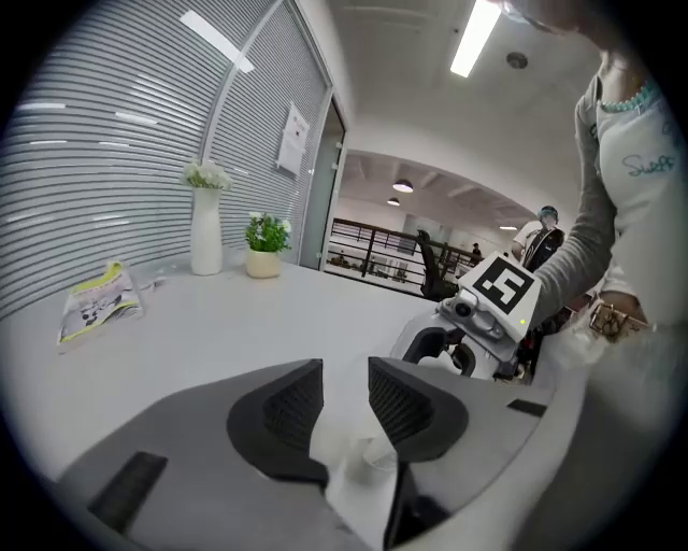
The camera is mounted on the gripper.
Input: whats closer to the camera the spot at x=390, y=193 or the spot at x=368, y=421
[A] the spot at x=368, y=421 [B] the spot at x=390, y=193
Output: A
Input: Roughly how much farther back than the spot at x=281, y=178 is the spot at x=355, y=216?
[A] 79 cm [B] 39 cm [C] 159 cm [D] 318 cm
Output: D
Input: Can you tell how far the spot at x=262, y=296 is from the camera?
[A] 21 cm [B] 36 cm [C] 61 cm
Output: B
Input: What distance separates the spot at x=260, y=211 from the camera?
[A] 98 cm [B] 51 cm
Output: A
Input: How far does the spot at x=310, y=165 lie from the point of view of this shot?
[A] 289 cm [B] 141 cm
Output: B
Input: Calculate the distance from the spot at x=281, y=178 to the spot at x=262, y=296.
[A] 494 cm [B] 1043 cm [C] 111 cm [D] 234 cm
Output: C
